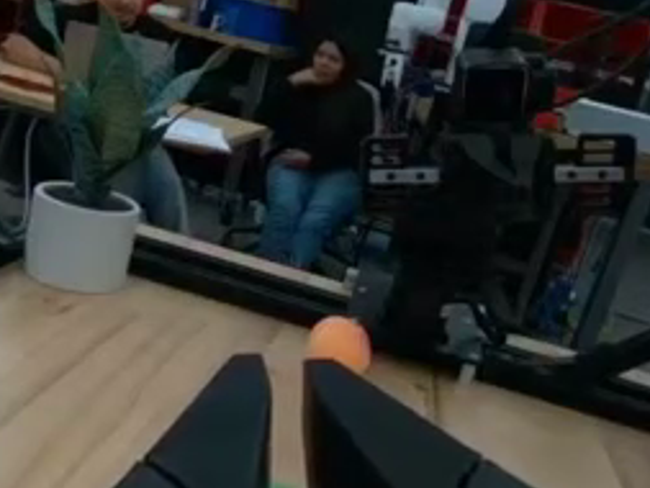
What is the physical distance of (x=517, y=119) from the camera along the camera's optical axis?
603 mm

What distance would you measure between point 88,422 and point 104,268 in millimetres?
233

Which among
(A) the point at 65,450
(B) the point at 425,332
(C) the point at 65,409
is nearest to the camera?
(A) the point at 65,450

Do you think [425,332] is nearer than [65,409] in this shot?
No

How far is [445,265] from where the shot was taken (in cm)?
75.2

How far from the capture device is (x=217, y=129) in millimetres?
2557

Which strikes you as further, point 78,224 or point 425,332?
point 425,332

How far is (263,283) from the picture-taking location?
821 millimetres

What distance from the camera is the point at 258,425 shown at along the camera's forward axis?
0.274 ft

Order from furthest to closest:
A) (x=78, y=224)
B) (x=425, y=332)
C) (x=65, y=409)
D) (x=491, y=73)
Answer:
(x=425, y=332), (x=78, y=224), (x=491, y=73), (x=65, y=409)

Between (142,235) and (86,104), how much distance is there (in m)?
0.203

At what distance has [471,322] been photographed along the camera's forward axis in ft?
2.562

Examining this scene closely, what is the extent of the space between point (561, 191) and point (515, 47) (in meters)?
0.130

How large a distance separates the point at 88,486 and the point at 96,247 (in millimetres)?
300

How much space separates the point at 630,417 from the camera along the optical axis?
2.503ft

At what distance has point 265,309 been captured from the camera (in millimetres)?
780

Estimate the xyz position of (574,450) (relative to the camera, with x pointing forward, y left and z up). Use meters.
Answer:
(0.673, -0.191, -0.161)

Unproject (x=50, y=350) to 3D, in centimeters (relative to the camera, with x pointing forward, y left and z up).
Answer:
(57.4, 19.7, -7.6)

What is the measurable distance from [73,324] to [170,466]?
1.936ft

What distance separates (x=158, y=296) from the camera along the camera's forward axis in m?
0.743

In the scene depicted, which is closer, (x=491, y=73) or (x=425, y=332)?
(x=491, y=73)

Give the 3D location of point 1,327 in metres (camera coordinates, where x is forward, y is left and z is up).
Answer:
(0.589, 0.240, -0.062)

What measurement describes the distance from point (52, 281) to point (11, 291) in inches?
1.73
